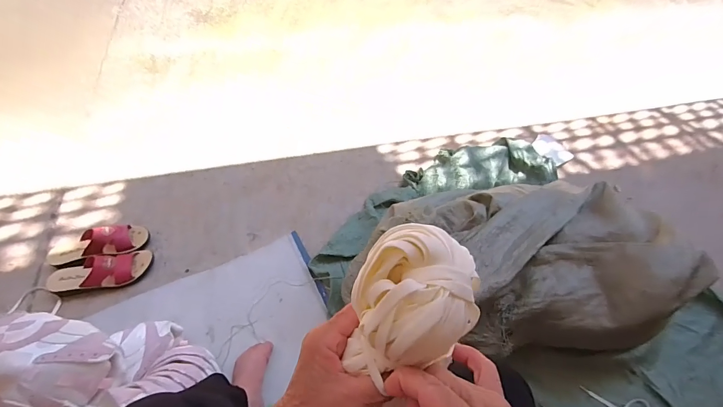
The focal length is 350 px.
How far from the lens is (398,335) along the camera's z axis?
0.682 ft

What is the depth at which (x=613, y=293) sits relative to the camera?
2.313 feet

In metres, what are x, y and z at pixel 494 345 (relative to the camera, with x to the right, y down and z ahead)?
(0.272, 0.290, 0.721)

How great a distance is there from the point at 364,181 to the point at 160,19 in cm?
144.0

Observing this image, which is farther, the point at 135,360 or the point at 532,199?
the point at 532,199

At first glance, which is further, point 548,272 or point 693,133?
point 693,133

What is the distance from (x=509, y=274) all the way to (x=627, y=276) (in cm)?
22.2

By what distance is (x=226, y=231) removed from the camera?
3.284 feet

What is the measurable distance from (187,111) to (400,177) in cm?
100.8

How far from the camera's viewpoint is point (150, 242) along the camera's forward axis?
0.965 meters

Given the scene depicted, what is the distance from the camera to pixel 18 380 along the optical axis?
52.0cm

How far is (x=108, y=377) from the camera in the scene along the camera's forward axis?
0.610 meters

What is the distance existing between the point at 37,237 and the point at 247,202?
22.01 inches

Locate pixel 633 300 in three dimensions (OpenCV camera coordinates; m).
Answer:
(0.520, 0.184, 0.672)

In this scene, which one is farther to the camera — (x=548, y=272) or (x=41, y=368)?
(x=548, y=272)

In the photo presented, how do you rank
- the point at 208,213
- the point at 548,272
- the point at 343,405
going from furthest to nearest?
the point at 208,213 > the point at 548,272 > the point at 343,405

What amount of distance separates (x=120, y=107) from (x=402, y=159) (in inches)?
46.15

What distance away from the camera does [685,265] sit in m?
0.655

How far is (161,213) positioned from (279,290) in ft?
1.403

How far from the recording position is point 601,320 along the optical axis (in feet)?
2.235

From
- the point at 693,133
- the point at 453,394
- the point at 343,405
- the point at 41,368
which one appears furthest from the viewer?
the point at 693,133

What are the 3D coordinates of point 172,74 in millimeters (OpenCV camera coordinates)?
(-810, -555, 1512)

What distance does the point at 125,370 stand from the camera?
64.0 centimetres
